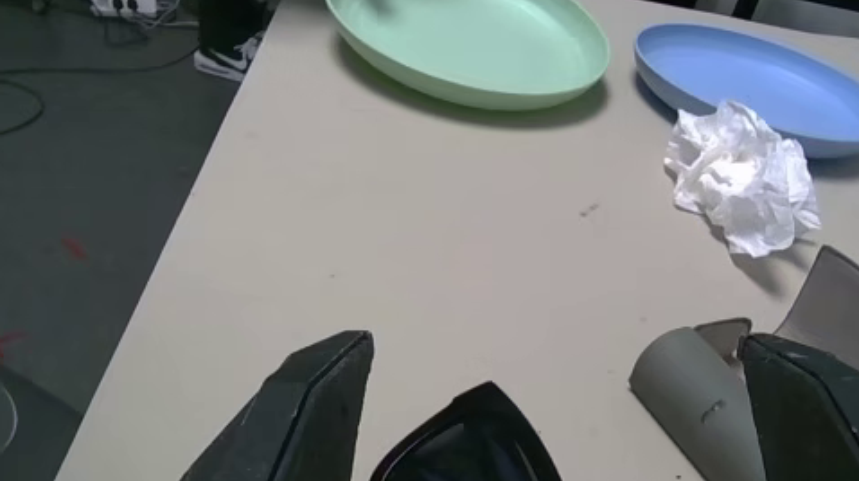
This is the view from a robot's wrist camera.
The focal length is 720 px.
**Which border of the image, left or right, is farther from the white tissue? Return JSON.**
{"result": "left"}

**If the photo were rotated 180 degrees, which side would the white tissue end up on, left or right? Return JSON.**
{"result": "left"}

